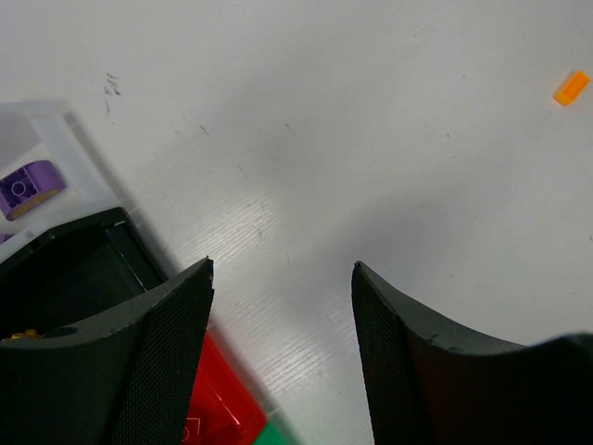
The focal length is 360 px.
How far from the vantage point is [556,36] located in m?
0.372

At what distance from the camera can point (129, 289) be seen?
360 millimetres

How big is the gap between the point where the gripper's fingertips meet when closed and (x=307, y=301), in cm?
22.1

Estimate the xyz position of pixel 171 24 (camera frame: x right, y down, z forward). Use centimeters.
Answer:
(-12.8, -20.8, 37.3)

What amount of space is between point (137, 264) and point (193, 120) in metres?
0.153

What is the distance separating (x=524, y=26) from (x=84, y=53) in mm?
457

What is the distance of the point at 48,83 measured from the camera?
370 mm

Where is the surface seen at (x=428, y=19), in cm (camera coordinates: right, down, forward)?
(13.8, -21.3, 37.3)

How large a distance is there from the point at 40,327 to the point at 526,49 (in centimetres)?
57.0

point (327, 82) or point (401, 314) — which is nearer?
point (401, 314)

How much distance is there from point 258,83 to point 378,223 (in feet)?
0.617

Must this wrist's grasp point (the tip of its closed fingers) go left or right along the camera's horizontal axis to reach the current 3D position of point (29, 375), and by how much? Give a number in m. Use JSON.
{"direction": "left", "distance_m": 0.031}

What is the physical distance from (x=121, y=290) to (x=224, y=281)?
0.339 feet

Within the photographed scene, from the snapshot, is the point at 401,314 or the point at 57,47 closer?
the point at 401,314

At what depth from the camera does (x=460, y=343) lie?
69mm

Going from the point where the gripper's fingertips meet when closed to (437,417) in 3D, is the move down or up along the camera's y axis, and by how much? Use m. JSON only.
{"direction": "down", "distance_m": 0.017}

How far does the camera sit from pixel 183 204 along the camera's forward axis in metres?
0.365

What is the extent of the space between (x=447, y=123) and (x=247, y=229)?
0.230m

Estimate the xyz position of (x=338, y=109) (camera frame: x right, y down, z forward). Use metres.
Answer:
(0.044, -0.117, 0.369)

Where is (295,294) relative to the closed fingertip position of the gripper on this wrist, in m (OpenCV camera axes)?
(0.006, 0.052, 0.213)

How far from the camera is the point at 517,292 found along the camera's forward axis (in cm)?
36.3

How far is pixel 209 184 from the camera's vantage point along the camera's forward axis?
1.200 ft

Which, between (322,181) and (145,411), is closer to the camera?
(145,411)

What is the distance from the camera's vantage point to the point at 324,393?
1.178ft

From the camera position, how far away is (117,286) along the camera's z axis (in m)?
0.360
